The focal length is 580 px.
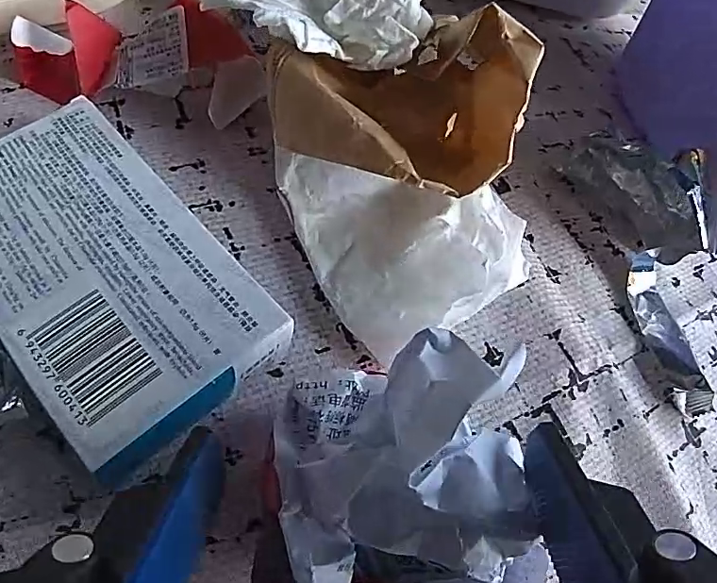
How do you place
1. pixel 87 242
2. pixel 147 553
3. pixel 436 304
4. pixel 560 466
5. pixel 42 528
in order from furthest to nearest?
pixel 436 304, pixel 87 242, pixel 42 528, pixel 560 466, pixel 147 553

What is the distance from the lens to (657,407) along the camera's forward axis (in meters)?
0.190

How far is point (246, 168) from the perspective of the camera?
0.198 metres

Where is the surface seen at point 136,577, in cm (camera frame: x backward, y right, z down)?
(-7.0, -3.1, 4.0)

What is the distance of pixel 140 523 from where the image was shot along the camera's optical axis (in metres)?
0.080

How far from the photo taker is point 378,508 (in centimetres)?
10.3

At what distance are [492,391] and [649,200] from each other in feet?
0.486

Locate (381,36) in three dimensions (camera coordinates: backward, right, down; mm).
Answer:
(-167, 7, -79)

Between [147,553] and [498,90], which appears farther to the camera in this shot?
[498,90]

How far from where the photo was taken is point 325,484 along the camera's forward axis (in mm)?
107

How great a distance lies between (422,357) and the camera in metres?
0.110

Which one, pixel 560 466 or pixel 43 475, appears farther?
pixel 43 475

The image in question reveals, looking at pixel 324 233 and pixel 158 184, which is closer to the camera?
pixel 158 184

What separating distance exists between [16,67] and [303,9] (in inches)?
4.94

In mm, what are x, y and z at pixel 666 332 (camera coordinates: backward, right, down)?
(-207, 122, 16)

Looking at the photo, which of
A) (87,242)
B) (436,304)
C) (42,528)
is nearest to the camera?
(42,528)

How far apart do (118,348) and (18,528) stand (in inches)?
2.16

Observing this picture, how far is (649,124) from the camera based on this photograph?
271 mm

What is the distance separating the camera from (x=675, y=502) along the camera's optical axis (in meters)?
0.166

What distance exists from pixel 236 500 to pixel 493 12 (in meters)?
0.155

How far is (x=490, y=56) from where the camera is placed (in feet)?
0.528

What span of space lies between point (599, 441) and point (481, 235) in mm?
78
